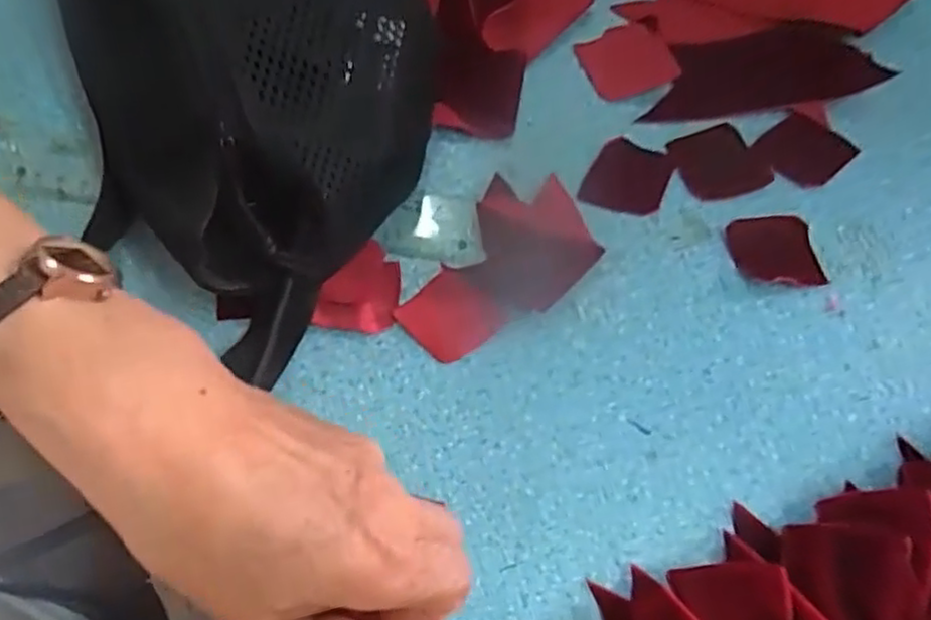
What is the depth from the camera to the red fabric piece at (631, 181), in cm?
30.6
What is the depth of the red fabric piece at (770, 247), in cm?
29.6
